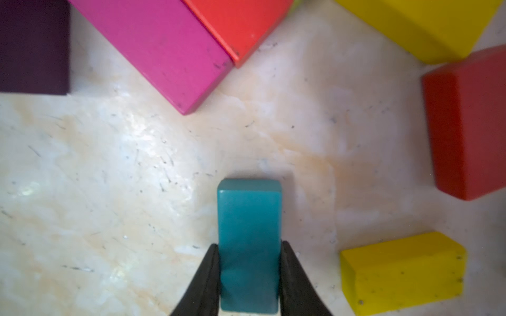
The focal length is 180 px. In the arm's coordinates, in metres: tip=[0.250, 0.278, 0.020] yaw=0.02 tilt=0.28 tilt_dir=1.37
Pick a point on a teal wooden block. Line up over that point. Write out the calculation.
Teal wooden block: at (248, 218)
Where the gripper would land: (247, 253)
Gap right in the picture ≈ -0.001 m
Gap up in the picture ≈ 0.023 m
Picture right, in the arm's axes = (cos(yaw), sin(yaw)) = (cos(0.02), sin(0.02)) = (1.000, 0.020)
Picture up, in the arm's axes = (-sin(yaw), cos(yaw)) = (-0.020, 1.000)
Move = gap right · picture right + gap up · picture up = -0.001 · (1.000, 0.020) + 0.023 · (-0.020, 1.000) = (-0.001, 0.023) m
Target = tip + move = (0.250, 0.278) + (-0.001, 0.023) = (0.249, 0.301) m
Length of the move = √((-0.001)² + 0.023²) = 0.023 m
Lined up to begin with (within 0.02 m)? 0.023 ≥ 0.02, so no
